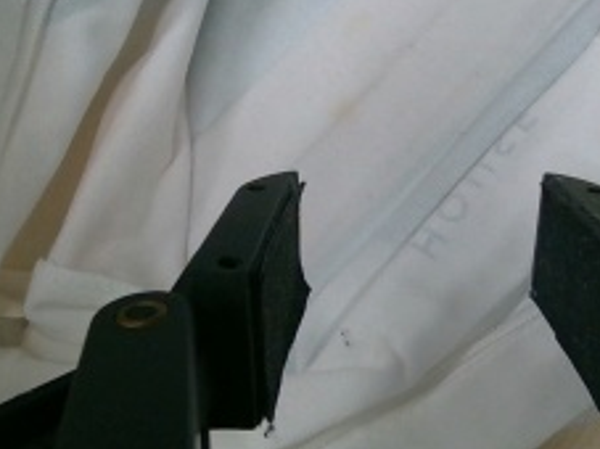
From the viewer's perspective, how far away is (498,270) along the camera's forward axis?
0.488 ft

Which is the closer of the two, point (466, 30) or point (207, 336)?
point (207, 336)

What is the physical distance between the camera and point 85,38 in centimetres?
17.8

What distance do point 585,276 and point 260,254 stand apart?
5.1 cm

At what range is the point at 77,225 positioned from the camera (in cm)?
18.0

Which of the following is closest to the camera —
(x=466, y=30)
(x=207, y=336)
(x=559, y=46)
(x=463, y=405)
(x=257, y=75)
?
(x=207, y=336)

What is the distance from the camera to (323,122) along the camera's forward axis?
20.1 cm

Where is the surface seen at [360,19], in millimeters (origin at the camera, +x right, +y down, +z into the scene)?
(22, -73, 203)

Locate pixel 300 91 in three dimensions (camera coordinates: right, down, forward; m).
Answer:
(0.001, -0.048, 0.207)

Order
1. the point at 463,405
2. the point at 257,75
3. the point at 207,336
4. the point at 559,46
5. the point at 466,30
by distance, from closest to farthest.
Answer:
the point at 207,336 → the point at 463,405 → the point at 559,46 → the point at 466,30 → the point at 257,75

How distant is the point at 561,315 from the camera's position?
3.79 inches

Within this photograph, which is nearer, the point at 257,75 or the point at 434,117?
the point at 434,117

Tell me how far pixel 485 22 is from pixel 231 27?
3.73 inches

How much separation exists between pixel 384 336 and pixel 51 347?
9.5 cm

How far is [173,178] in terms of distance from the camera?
0.683ft

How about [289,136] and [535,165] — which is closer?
[535,165]

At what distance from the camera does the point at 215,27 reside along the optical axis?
0.22 meters

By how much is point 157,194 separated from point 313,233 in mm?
55

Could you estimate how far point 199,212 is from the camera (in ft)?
0.69

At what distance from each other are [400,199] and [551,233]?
0.284 ft

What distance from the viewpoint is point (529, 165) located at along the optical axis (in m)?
0.15

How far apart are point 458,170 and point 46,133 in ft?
0.40

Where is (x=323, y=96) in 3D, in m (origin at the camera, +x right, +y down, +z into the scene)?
(0.009, -0.045, 0.203)
